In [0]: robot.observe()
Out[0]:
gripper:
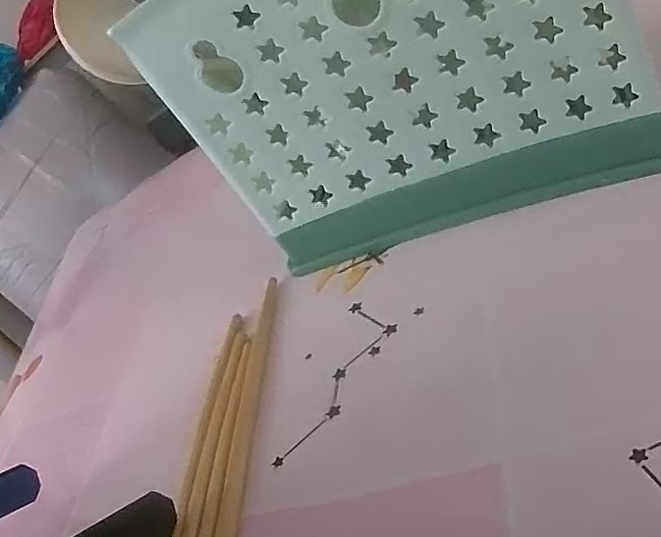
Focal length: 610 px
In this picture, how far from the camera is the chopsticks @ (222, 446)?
about 21.8 cm

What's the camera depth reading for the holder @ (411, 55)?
about 21.1 cm

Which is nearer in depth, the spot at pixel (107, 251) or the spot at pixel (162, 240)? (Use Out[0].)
the spot at pixel (162, 240)

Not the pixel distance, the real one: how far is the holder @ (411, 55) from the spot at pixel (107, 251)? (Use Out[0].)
about 37.4 cm

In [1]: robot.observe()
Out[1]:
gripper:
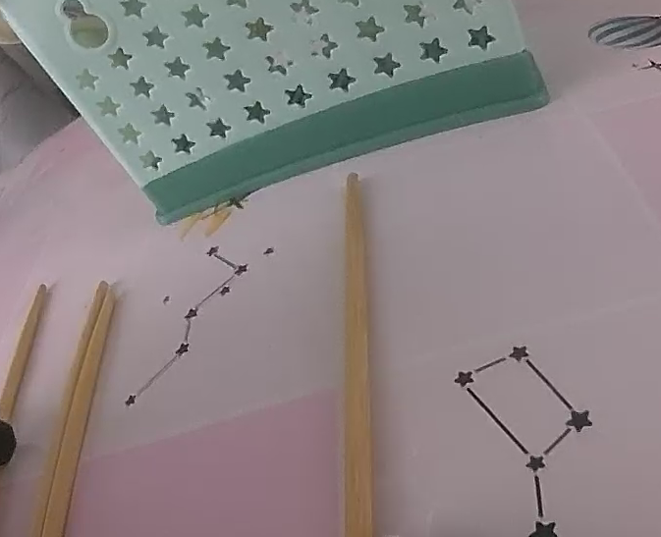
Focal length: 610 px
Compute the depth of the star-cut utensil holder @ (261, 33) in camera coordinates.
about 22.1 cm

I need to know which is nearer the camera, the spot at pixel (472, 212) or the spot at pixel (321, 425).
the spot at pixel (321, 425)

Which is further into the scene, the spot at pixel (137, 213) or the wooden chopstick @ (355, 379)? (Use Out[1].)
the spot at pixel (137, 213)

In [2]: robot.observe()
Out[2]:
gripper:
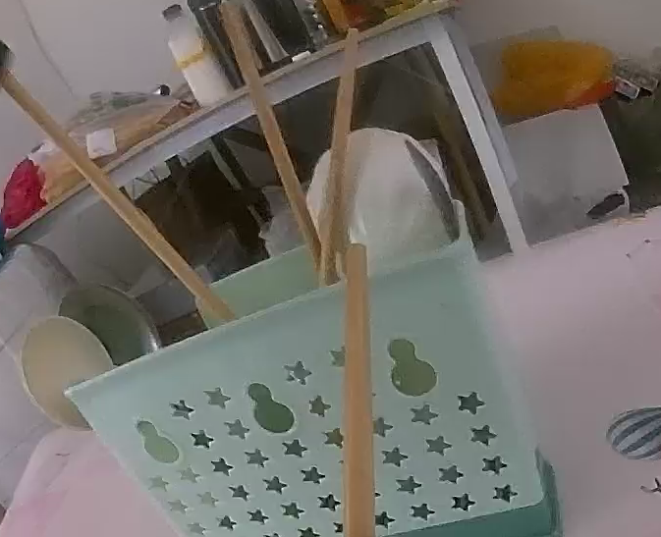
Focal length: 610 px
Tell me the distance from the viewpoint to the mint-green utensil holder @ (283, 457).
about 24.2 cm

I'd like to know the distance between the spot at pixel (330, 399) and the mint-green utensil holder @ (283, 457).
about 3.9 cm

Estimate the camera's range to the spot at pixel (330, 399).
about 22.4 cm

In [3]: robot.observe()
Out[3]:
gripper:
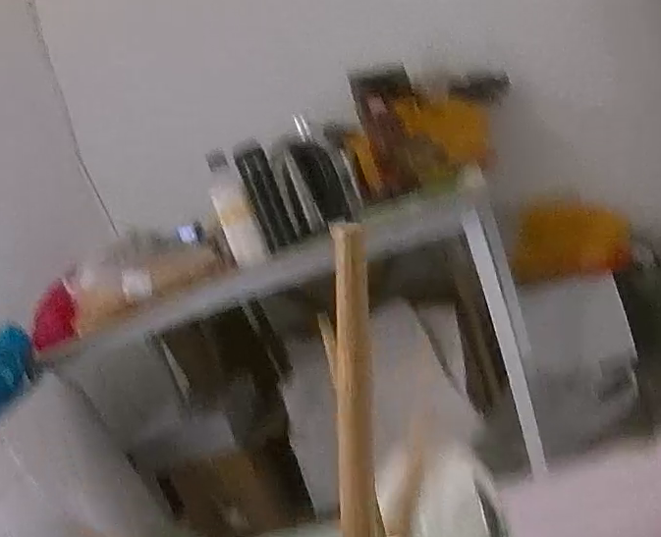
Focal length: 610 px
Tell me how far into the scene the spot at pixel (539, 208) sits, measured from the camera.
about 215.8 cm

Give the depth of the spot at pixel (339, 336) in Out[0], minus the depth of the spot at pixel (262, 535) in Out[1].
9.5 cm

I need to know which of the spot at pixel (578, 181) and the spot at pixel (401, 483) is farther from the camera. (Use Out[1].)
the spot at pixel (578, 181)

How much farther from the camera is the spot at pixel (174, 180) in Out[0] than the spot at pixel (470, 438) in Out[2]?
32.0 cm

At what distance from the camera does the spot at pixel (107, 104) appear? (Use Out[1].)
about 24.5 cm

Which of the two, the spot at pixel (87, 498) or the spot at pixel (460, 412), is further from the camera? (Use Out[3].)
the spot at pixel (460, 412)

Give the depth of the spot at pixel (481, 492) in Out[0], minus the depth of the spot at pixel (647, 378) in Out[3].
-148.8 cm

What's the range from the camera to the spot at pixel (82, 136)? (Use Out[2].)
about 119.1 cm

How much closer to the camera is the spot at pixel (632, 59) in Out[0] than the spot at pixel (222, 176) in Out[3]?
108.0 cm

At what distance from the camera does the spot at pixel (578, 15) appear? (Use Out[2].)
about 193.4 cm

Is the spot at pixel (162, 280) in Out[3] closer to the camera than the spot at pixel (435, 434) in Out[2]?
no

